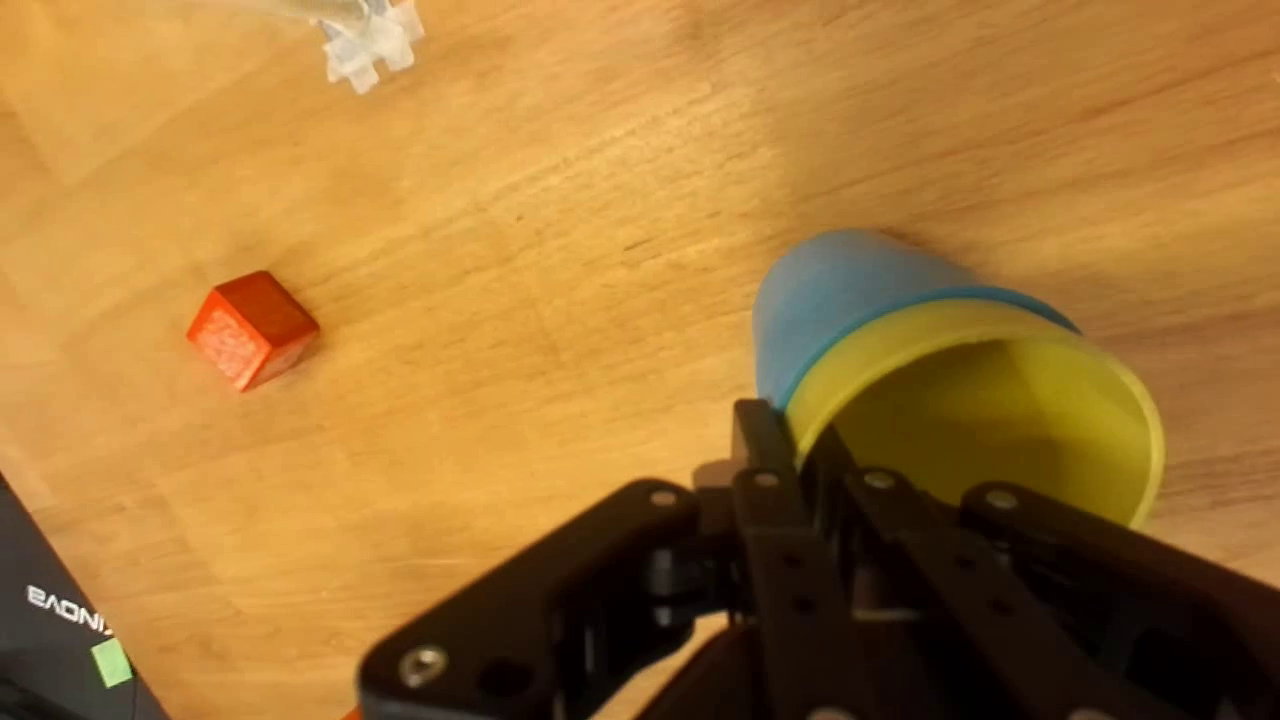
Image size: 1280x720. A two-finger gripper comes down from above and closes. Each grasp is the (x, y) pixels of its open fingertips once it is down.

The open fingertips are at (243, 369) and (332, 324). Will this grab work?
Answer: Yes

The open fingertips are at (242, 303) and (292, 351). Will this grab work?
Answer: No

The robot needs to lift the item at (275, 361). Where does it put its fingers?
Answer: [[221, 279], [314, 374]]

